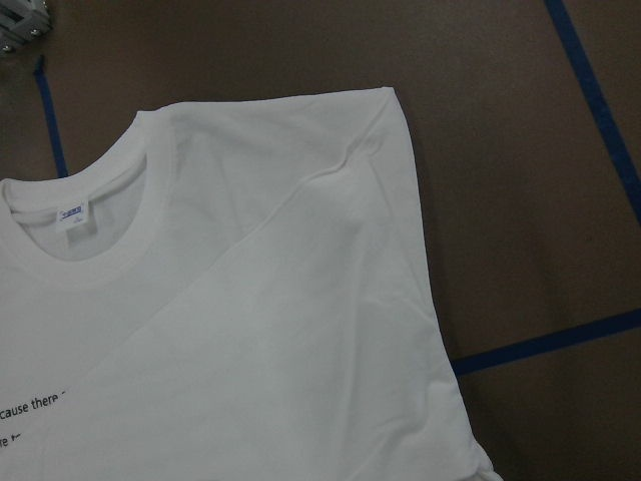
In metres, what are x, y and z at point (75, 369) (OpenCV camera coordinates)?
(-0.204, 0.108, 0.383)

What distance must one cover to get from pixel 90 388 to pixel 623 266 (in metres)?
0.395

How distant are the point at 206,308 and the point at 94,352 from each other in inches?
4.33

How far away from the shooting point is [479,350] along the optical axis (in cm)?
29.5

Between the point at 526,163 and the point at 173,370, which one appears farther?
the point at 173,370

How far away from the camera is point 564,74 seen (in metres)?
0.295

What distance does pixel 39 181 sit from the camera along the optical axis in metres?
0.410

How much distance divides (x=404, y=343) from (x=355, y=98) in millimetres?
174

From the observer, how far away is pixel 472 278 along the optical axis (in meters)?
0.300

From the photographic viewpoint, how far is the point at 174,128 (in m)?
0.373

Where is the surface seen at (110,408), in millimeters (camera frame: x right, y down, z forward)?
(-168, 135, 368)

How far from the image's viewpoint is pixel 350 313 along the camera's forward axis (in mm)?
318

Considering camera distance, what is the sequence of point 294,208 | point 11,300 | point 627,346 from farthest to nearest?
point 11,300, point 294,208, point 627,346

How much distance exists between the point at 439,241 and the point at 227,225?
15.6 centimetres

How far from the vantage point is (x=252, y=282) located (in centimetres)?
34.2

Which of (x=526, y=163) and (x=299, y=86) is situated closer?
(x=526, y=163)

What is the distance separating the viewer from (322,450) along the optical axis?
311 millimetres

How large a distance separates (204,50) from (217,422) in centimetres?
28.9

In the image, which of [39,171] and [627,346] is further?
[39,171]

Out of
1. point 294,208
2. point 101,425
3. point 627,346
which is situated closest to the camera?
point 627,346

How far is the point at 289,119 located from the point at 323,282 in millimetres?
123

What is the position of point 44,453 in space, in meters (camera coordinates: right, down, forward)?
(-0.231, 0.178, 0.383)

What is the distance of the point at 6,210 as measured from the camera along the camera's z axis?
1.369 ft
